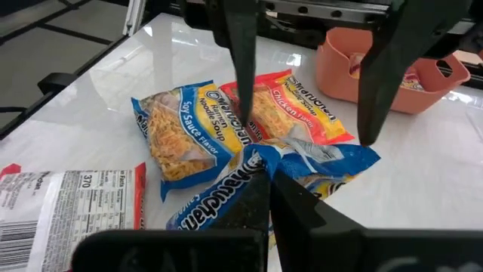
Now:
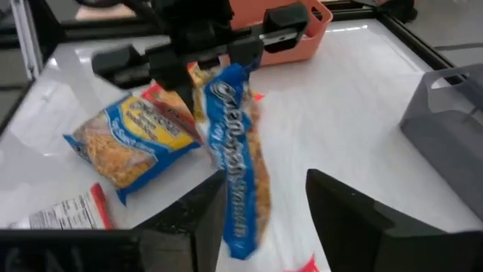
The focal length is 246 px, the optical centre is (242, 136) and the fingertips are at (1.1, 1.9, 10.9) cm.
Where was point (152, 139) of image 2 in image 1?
[218, 138]
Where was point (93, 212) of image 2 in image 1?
[128, 197]
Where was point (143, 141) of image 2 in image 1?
[208, 137]
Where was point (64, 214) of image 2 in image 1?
[99, 186]
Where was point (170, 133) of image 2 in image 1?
[240, 140]
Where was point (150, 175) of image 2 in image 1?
[202, 178]
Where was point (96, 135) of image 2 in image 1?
[163, 111]
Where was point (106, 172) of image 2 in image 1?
[157, 155]
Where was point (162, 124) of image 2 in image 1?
[234, 126]
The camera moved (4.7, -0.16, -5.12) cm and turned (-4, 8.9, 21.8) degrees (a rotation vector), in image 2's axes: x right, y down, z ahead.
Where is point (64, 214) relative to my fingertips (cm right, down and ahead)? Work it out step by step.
In image 1: (99, 186)
Lens distortion: small
Without the rotation = (99, 186) rotated by (4, -8.9, -21.8) degrees = (76, 234)
Disparity in y = 234 - 214 = 20 px
Pixels from centre = 234 - 136 = 98 px
Depth = (focal length · move down - pixels from centre · move ahead) / disparity = (246 · (-0.16) - 98 · (-5.12)) / 20 = (-39.36 - (-501.76)) / 20 = 462.4 / 20 = 23.1 cm
Right of the camera ≈ -17.0 cm
Down from the camera ≈ 7.4 cm
From the fingertips = (right, down, depth) - fingertips = (-17.0, 7.4, 23.1) - (1.1, 1.9, 10.9) = (-18.1, 5.5, 12.2) cm
If I closed now, would that point be between the fingertips? no
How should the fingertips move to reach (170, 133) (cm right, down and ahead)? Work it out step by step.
In image 1: (240, 140)
Lens distortion: small
Without the rotation = (240, 140) rotated by (4, -8.9, -21.8) degrees = (201, 131)
Disparity in x = 201 - 170 = 31 px
Pixels from centre = 201 - 242 = -41 px
Depth = (focal length · move right - pixels from centre · move ahead) / disparity = (246 · 4.7 - (-41) · (-5.12)) / 31 = (1156.2 - 209.92) / 31 = 946.28 / 31 = 30.5 cm
Right of the camera = (x - centre x) · depth / focal length = (170 - 242) · 30.5 / 246 = -8.9 cm
Down from the camera = (y - centre y) · depth / focal length = (133 - 136) · 30.5 / 246 = -0.4 cm
From the fingertips = (right, down, depth) - fingertips = (-8.9, -0.4, 30.5) - (1.1, 1.9, 10.9) = (-10.0, -2.3, 19.6) cm
If I closed now, would that point be between the fingertips? no
